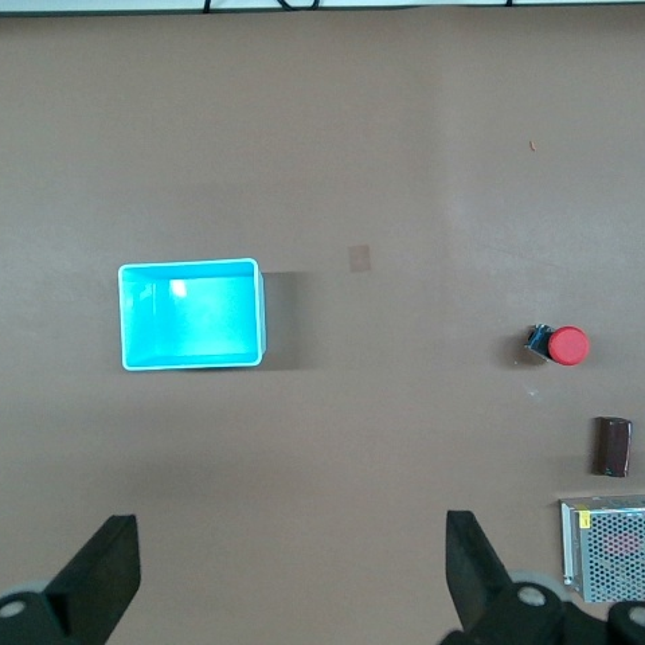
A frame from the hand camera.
(1) How far ahead of your fingertips is the red cap, counting only the way the gripper faces?
(1) 34.1 cm (2) 72.6 cm
Solution: 1
(2) Give me the in-plane correction for aiming the gripper at the red cap.
(1) left 24.4 cm, up 1.8 cm (2) right 24.4 cm, up 1.8 cm
Solution: 2
